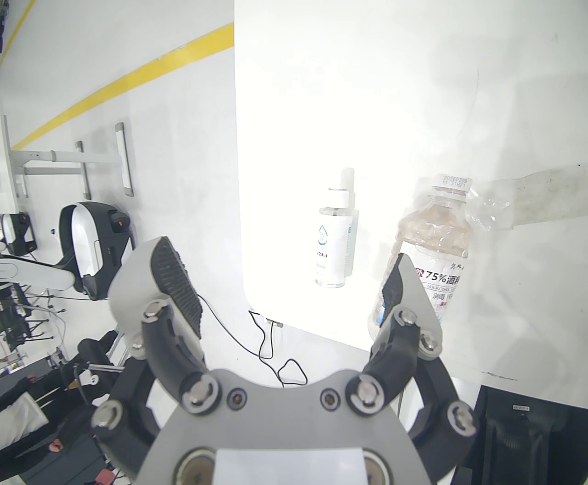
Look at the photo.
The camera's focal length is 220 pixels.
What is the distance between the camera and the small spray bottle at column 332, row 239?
10 inches
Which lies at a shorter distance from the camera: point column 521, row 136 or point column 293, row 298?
point column 521, row 136
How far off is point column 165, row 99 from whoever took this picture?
47 inches
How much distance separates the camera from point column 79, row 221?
55 inches
